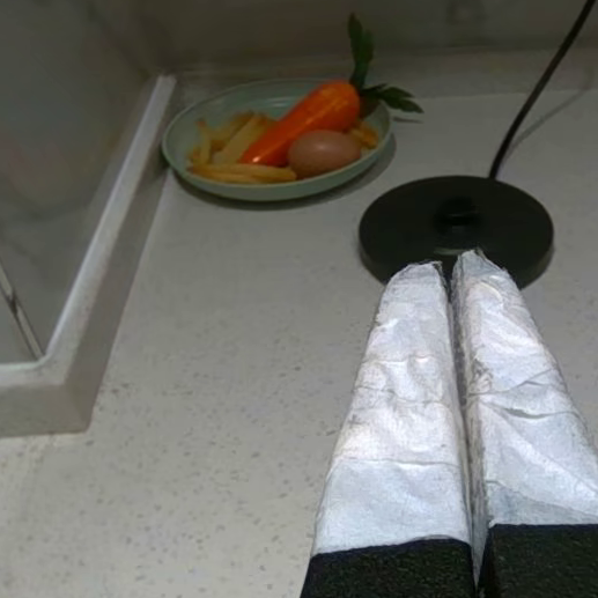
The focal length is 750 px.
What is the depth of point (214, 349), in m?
0.490
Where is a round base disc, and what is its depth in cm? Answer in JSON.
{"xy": [442, 215], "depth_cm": 55.1}
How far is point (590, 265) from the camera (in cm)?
53.7
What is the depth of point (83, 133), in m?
0.514
